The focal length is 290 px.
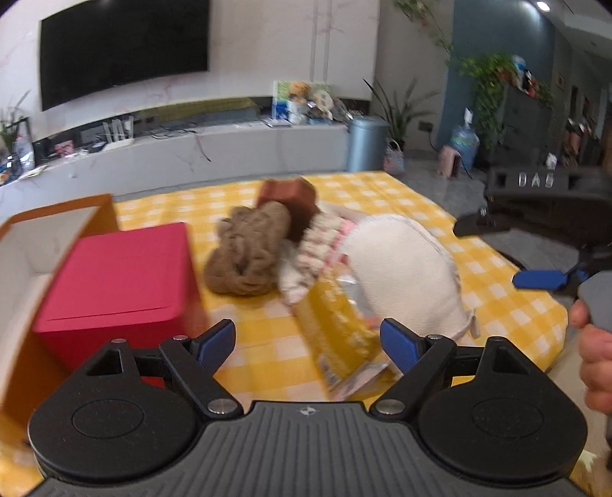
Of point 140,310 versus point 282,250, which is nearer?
point 140,310

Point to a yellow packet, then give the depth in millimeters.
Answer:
[337, 340], 232 millimeters

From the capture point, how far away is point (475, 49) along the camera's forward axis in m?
1.792

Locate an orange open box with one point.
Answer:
(57, 214)

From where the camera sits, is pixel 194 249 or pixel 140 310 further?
pixel 194 249

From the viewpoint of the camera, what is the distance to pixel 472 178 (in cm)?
212.7

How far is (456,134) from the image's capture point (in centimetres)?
218.5

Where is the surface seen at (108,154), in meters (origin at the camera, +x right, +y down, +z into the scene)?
(-1.163, -0.594, 1.306)

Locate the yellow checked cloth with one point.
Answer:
(383, 191)

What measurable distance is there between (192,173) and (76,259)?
61.32 inches

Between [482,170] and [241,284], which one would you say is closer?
[241,284]

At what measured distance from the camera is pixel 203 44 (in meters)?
1.252

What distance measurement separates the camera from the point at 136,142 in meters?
1.389

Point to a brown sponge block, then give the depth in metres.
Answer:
(289, 199), 0.323 metres

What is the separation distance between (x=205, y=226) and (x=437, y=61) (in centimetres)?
247.0

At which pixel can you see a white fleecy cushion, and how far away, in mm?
(402, 268), 257 mm

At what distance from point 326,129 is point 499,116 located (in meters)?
1.799

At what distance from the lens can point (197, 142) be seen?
1.477 m

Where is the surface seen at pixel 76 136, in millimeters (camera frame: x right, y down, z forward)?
(-1545, -805, 1329)

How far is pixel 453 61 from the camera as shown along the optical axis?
1.835 metres

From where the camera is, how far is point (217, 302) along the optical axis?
1.049 feet

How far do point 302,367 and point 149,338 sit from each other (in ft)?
0.497

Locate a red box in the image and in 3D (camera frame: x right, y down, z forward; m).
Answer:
(119, 283), at (-0.130, 0.019, 0.168)
